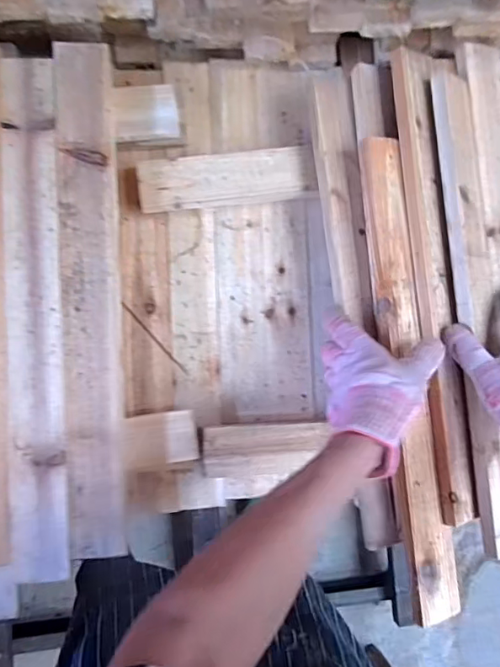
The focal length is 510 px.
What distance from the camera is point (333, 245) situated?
1.759ft

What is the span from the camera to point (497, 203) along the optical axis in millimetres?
555

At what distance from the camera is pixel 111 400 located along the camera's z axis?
19.42 inches

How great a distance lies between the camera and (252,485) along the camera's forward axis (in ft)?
1.860

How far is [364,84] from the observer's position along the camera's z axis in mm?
540

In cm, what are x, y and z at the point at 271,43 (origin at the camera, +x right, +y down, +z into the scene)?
(2.3, -31.5, 55.4)

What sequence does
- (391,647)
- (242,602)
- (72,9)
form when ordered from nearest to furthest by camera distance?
(242,602), (72,9), (391,647)

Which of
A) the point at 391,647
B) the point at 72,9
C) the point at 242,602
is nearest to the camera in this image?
the point at 242,602

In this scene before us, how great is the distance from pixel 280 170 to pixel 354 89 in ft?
0.380

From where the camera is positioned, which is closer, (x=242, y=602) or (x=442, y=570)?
(x=242, y=602)

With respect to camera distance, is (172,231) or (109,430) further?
(172,231)

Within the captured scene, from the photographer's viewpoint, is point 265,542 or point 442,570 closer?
point 265,542

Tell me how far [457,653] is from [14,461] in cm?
128.5

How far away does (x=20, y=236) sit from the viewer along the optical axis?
489 mm

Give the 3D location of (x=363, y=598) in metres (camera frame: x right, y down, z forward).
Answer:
(0.282, 0.659, 1.269)

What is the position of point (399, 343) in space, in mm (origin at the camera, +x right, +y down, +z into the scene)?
(150, 10, 511)

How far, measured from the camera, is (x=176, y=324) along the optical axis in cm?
56.8

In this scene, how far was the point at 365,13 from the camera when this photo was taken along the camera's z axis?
0.515m

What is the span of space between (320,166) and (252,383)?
24.6cm

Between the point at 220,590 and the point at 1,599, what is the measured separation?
28.6 centimetres

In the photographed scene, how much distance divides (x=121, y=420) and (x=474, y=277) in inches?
15.17

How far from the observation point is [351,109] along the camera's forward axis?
54.7 cm

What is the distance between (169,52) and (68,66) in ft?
0.487
